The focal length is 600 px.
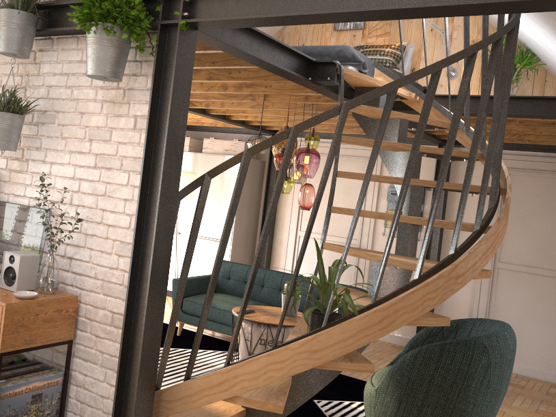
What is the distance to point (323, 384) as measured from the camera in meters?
3.26

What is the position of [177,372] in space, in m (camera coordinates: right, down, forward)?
(-0.85, 1.38, 5.13)

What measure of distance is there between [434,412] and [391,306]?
3.85 feet

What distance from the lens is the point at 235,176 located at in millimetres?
7736

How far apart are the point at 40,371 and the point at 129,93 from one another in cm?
150

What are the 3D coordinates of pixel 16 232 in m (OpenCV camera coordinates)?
(-1.50, 0.14, 3.42)

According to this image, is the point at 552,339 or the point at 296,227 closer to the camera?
the point at 552,339

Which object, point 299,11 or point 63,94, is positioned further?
point 63,94

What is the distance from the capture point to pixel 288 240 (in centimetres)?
794

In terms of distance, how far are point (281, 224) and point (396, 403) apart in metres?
4.46

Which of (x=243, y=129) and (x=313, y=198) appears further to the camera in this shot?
(x=243, y=129)

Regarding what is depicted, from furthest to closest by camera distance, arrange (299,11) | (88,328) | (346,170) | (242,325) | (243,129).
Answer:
1. (243,129)
2. (346,170)
3. (242,325)
4. (88,328)
5. (299,11)

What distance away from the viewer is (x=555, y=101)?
4.26 m

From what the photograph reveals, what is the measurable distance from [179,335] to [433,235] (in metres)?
3.02

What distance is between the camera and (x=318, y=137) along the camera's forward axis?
16.7 ft

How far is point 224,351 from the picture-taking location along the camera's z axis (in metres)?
5.93

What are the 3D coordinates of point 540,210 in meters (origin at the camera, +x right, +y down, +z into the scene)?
(2.75, 0.01, 6.44)

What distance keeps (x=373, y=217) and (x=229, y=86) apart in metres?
1.92

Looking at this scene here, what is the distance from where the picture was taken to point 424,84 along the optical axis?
7069mm

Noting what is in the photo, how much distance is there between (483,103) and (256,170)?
510 centimetres

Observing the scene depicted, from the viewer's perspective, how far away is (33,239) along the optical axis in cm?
334

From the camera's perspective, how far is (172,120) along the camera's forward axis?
2796 millimetres

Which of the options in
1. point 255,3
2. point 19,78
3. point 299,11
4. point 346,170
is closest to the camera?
point 299,11
